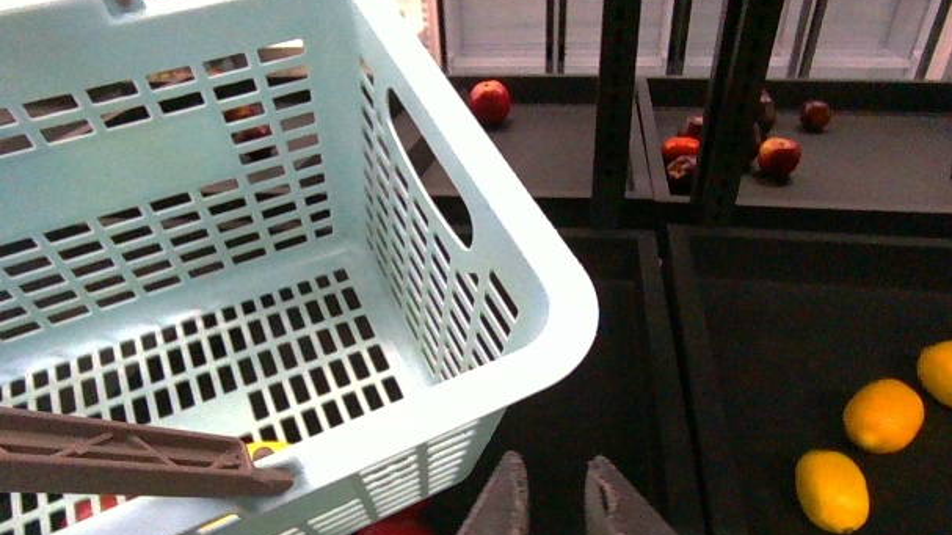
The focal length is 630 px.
Question: How far are the fingers' ends from the basket at (x=534, y=306), in inches?
Answer: 5.6

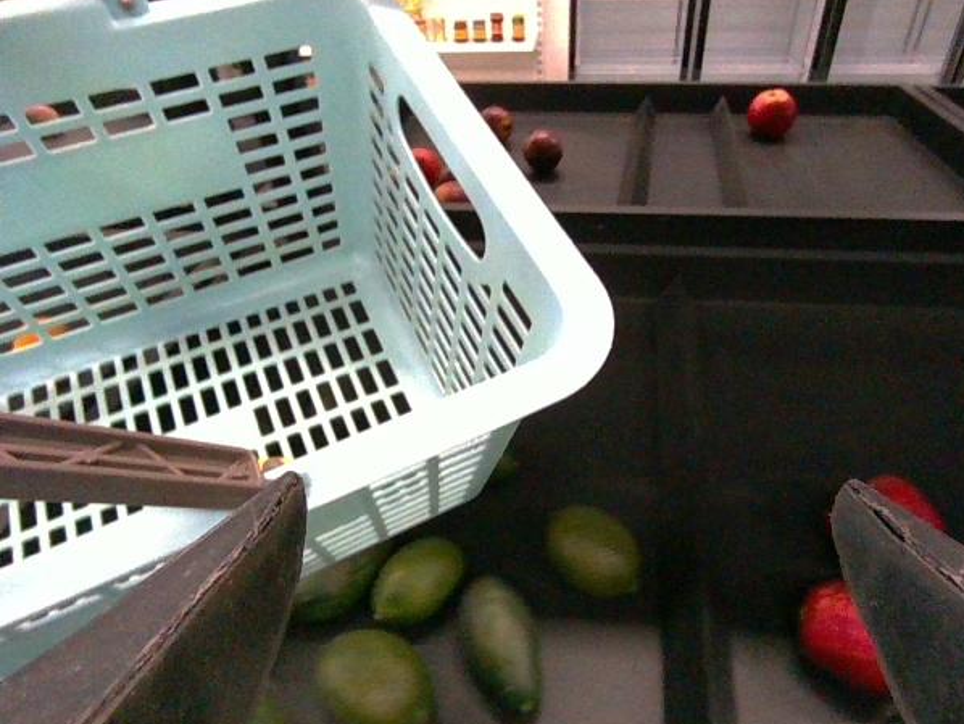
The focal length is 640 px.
Question: How far are the fingers' ends from the basket at (x=484, y=284), in inches?
Answer: 8.0

